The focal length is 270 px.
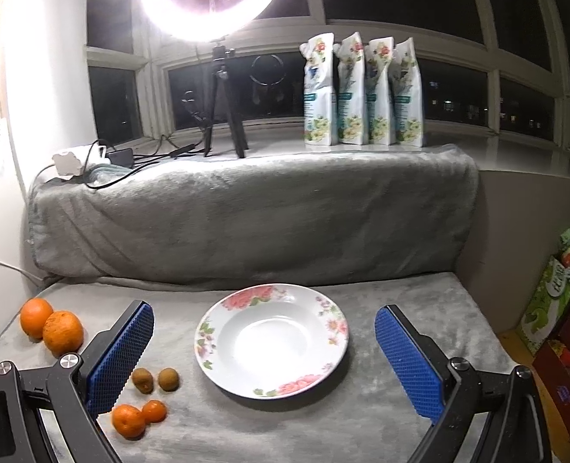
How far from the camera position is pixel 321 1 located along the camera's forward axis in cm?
79.6

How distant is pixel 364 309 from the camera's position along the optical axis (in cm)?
36.4

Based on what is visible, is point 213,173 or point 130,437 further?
point 213,173

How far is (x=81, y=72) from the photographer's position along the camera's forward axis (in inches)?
19.70

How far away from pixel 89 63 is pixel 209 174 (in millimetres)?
711

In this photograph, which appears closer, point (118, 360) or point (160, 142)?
point (118, 360)

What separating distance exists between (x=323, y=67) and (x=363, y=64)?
0.08 metres

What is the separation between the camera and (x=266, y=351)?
1.002 feet

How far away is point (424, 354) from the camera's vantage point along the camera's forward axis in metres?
0.07

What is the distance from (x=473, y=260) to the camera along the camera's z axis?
41.6cm

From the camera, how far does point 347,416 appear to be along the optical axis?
221 mm

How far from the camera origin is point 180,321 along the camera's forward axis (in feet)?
1.18

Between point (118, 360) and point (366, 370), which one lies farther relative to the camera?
point (366, 370)

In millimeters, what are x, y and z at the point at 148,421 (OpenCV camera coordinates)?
(-141, 207, 207)

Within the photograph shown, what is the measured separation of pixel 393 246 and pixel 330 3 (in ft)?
3.51

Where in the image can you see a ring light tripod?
(234,117)

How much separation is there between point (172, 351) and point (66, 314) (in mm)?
183

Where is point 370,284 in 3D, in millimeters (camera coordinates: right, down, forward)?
(137, 85, 409)

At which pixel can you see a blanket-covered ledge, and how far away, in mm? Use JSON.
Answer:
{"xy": [252, 215], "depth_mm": 366}

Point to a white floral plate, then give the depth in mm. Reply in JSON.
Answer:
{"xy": [272, 342], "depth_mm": 317}
